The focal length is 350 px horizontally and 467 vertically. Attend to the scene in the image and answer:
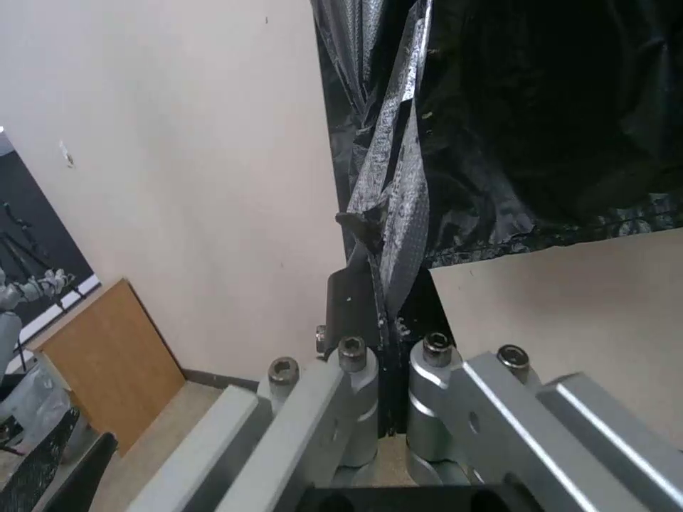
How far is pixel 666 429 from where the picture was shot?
0.432 metres

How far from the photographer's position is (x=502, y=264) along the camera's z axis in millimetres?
461
